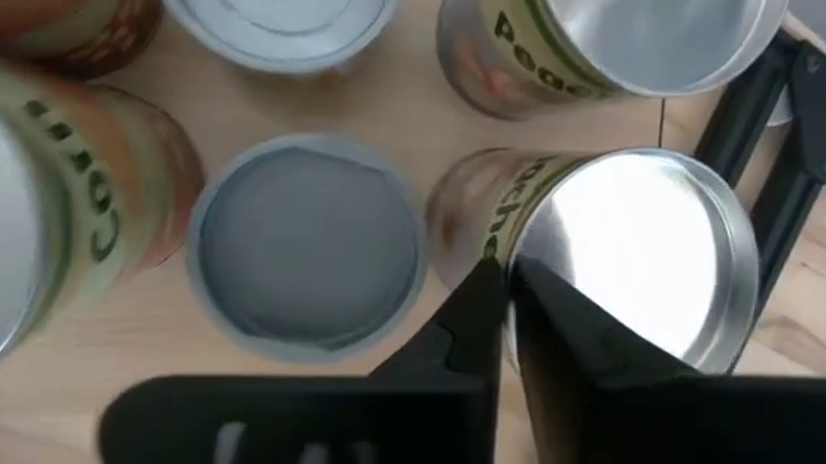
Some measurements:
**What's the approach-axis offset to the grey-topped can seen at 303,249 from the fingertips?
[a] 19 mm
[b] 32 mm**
[b] 32 mm

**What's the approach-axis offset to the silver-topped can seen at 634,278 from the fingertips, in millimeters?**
12 mm

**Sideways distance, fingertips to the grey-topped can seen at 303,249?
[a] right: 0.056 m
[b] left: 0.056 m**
[b] left: 0.056 m

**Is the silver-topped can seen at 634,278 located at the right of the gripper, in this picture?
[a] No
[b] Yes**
[b] Yes

